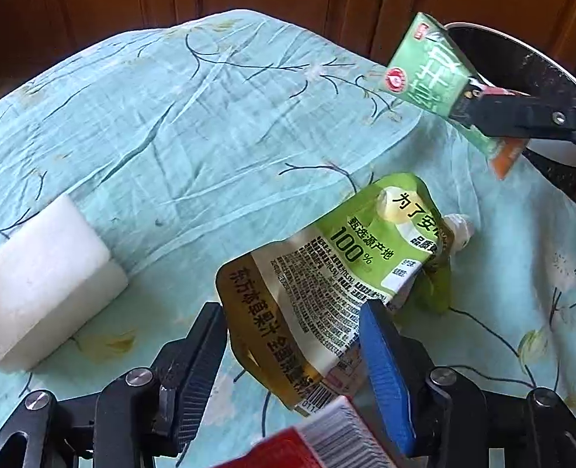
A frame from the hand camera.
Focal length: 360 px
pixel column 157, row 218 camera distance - 7.2 inches
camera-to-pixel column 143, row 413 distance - 2.7 inches
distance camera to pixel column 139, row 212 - 7.2 inches
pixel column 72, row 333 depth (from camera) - 5.5 inches
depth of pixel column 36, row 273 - 5.0 inches
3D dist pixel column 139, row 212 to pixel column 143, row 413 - 5.3 inches
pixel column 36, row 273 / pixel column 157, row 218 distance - 2.9 inches
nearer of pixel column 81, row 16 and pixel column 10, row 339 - Pixel column 10, row 339
